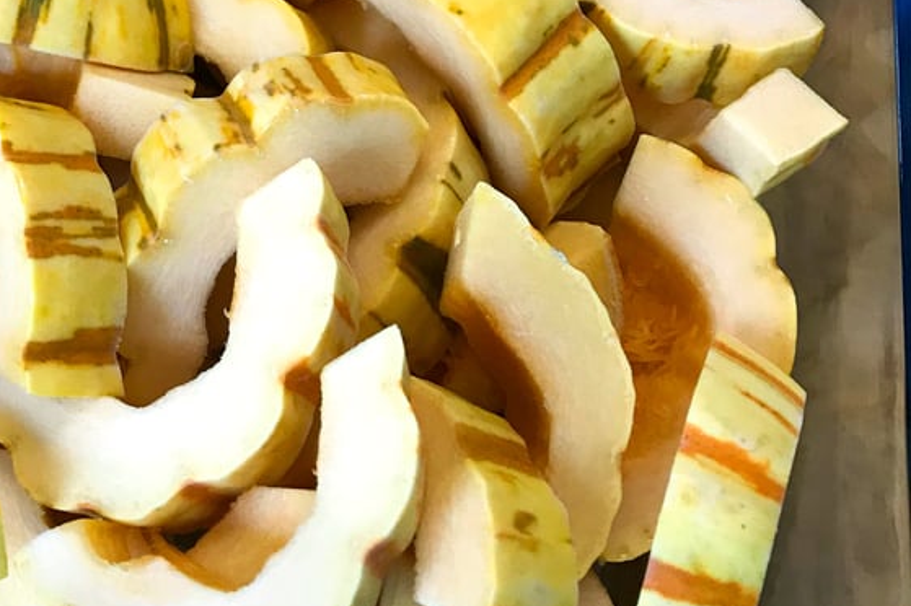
How far should the jaws open to grab the orange-tinged squash slice near x=686, y=305, in centimeters? -> 3.2 centimetres
How far is it from the striped green squash skin near x=478, y=12 over to the orange-tinged squash slice near x=686, y=305, in centimeters? -> 6.9 centimetres
In this picture, how far from the camera is the orange-tinged squash slice near x=686, y=305, in centimeters? -> 41.1 centimetres
